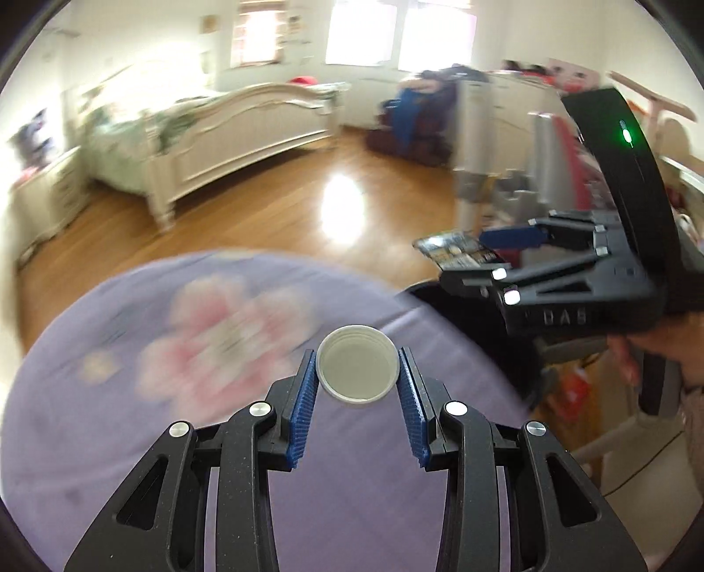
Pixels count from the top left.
From the lens, the small white cup seen at (357, 362) is about 0.12 metres away.
Pixel (254, 150) sits 1.57 metres from the camera.
By my estimate, pixel (526, 313) is 0.11 metres from the camera.
From where the picture was taken, pixel (170, 246) is about 1.13 metres away.
In the depth comparison of pixel (144, 341) and pixel (308, 136), the closer one is pixel (144, 341).
Pixel (197, 86) is at a depth of 2.23 metres.
Seen from the camera, pixel (370, 171) lies at a depth of 2.01 metres.
